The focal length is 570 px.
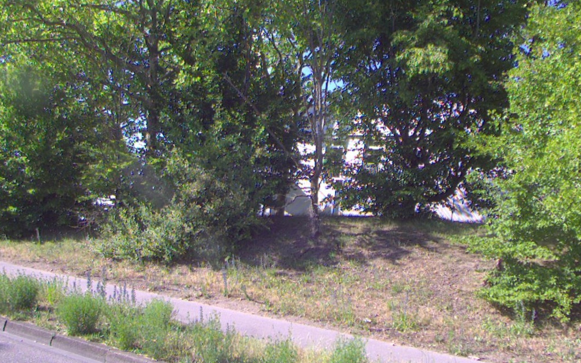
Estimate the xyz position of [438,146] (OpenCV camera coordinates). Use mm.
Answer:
(3637, -789, 14327)

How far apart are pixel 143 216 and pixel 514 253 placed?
876 centimetres

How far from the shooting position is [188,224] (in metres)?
13.8

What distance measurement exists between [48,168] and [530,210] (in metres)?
14.9

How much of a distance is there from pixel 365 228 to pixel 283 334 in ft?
22.0

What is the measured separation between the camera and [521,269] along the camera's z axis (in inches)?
405

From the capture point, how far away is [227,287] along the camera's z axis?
11242 mm

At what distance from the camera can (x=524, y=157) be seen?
11522 mm

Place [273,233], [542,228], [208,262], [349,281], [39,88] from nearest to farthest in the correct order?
[542,228] < [349,281] < [208,262] < [273,233] < [39,88]

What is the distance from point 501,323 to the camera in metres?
9.67

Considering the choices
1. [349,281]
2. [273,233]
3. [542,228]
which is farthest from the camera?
[273,233]

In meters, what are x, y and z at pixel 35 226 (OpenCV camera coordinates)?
(-7.60, 1.30, 16.73)

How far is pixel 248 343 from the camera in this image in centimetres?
699

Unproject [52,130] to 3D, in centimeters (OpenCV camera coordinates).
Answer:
(-746, -153, 1793)

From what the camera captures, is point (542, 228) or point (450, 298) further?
point (450, 298)

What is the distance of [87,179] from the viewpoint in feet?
49.9

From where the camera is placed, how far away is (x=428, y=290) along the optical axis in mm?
11183

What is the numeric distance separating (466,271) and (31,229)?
1235cm

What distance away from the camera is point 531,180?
10.1 m

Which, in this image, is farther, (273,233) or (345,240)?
(273,233)

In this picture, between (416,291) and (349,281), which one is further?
(349,281)

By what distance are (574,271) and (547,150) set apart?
7.16ft

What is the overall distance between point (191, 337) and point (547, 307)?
6.50 m
